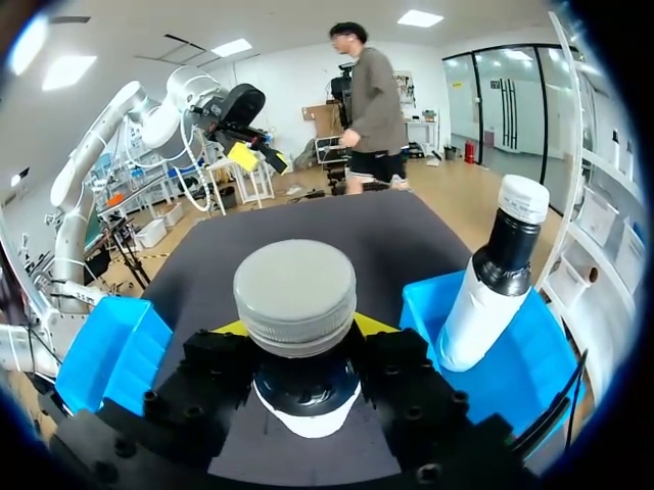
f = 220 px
Q: What depth would a depth sensor at the camera report for the surface at 218,131 in centimeters?
A: Roughly 26.1 cm.
Q: Need depth of the surface at 449,281 from the camera. (Unit: centimeters)
A: Roughly 20.8 cm.
Q: quick q: the surface at 203,240 farther from cam than the surface at 193,190?
A: No.
Q: Need depth of the surface at 166,274 from the camera. (Unit: centimeters)
A: Roughly 41.3 cm.
